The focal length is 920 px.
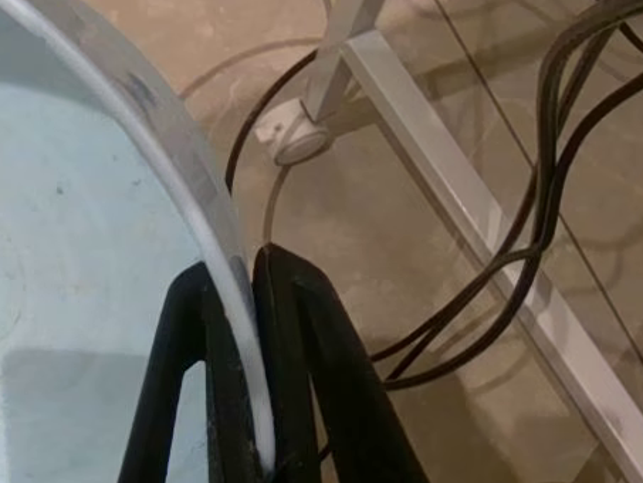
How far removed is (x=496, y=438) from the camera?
2.248 feet

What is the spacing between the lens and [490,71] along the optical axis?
0.762 metres

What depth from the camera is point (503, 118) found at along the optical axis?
2.468 feet

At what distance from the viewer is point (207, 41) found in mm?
734

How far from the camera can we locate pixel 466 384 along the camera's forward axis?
0.693 metres

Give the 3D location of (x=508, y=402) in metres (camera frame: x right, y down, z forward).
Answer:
(0.134, 0.120, 0.693)

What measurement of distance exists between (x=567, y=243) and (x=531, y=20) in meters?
0.183

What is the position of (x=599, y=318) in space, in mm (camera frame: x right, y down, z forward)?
(203, 60, 721)

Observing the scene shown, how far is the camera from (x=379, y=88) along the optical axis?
577 mm

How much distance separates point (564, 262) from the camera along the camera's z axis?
732 mm

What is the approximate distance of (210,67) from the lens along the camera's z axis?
0.728m

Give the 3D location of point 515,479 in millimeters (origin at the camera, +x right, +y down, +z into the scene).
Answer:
(138, 173, 680)

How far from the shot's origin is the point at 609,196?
2.449 ft
